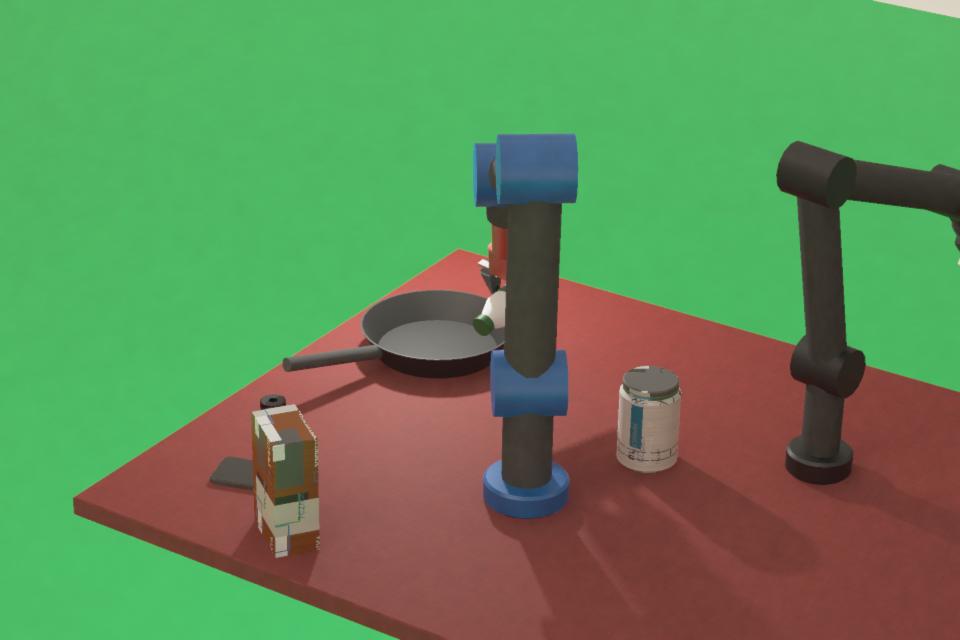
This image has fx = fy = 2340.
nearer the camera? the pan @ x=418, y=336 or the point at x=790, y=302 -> the pan @ x=418, y=336
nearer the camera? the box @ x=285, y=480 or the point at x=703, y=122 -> the box @ x=285, y=480
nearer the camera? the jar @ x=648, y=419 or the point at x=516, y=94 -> the jar @ x=648, y=419
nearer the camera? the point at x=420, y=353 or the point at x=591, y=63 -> the point at x=420, y=353
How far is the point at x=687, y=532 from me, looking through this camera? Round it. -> 3.2 m, roughly.
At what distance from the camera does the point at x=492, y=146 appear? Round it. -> Somewhere near 3.3 m.
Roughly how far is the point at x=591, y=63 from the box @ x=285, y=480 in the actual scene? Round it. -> Just about 4.4 m.
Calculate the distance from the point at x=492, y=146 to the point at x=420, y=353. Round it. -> It comes to 0.5 m.
